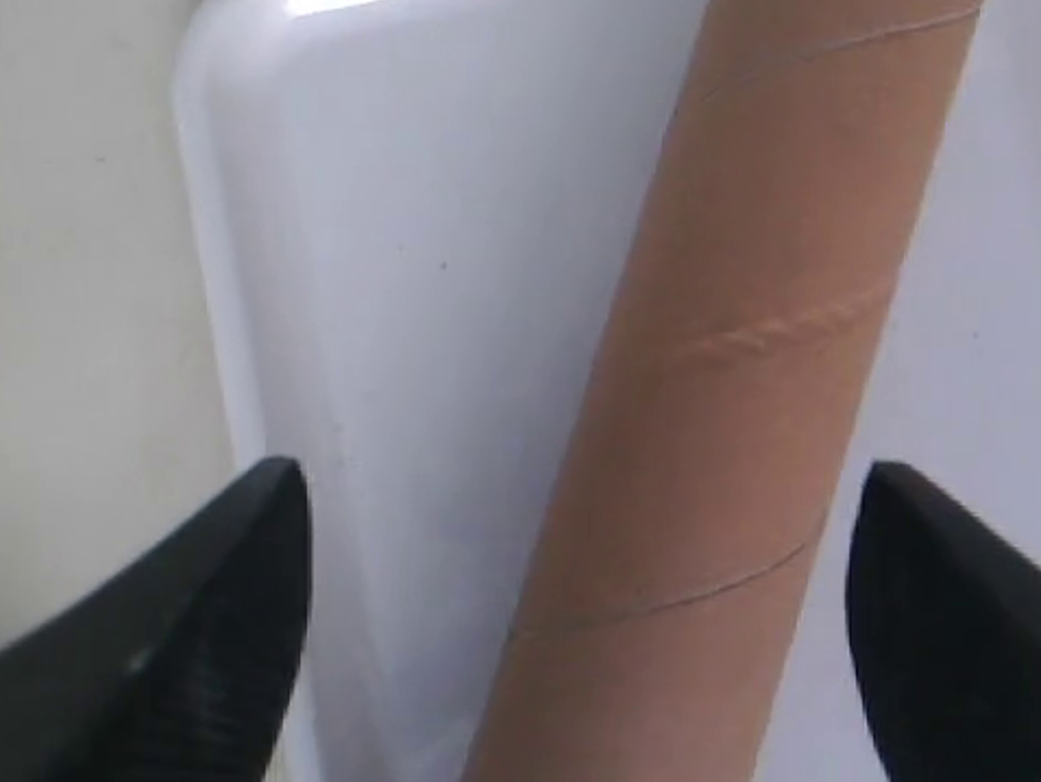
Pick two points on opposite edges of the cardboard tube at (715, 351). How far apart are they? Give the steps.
Physical size ≈ 4.6 cm
Edges: (611, 320), (859, 394)
Size in the image = √((859 − 611)² + (394 − 320)²) = 259 px
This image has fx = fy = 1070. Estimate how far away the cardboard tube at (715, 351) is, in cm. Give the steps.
Distance = focal length × physical size ÷ size in the image = 1070 × 4.6 ÷ 259 = 19.0 cm
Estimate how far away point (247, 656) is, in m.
0.095
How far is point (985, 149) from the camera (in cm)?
23.4
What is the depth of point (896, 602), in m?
0.103
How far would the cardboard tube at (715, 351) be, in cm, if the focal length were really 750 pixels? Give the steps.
Distance = focal length × physical size ÷ size in the image = 750 × 4.6 ÷ 259 = 13.3 cm
